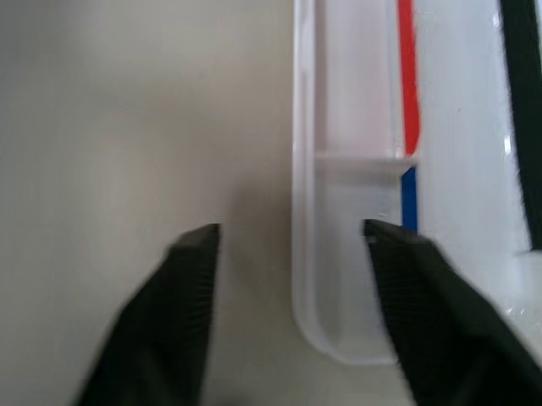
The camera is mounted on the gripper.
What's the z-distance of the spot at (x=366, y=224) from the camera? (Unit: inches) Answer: 3.7 in
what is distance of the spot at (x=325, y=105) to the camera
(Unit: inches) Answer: 4.7 in
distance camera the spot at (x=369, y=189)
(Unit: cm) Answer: 11.5 cm
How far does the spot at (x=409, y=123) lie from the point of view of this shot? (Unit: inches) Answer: 4.7 in
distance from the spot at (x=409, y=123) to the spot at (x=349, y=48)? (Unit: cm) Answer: 3.6 cm
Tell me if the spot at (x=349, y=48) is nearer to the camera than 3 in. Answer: No
